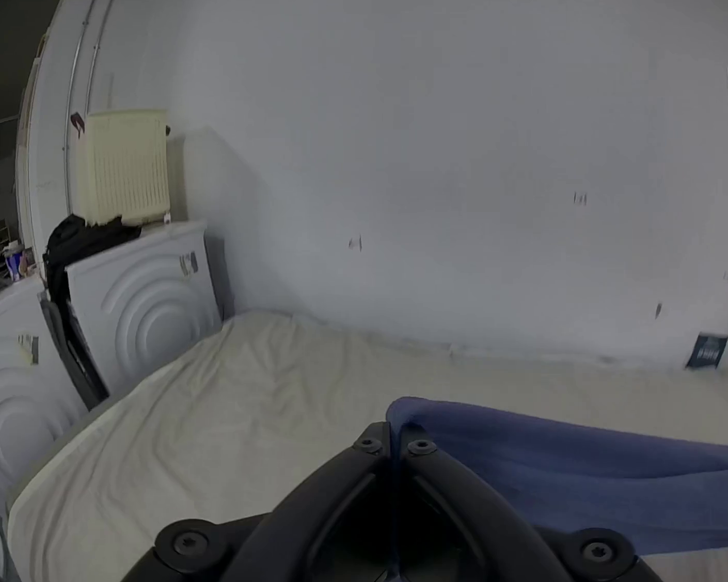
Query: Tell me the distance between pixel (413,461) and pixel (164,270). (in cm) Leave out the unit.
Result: 107.7
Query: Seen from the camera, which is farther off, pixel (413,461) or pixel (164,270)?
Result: pixel (164,270)
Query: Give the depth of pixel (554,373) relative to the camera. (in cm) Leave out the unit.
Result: 64.8
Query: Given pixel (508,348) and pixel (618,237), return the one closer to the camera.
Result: pixel (618,237)
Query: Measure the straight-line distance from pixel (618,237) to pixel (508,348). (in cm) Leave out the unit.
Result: 47.4
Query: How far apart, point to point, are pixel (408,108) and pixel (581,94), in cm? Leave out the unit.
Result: 48.0
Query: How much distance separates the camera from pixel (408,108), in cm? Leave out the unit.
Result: 71.0
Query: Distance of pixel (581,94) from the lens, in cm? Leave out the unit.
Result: 50.0
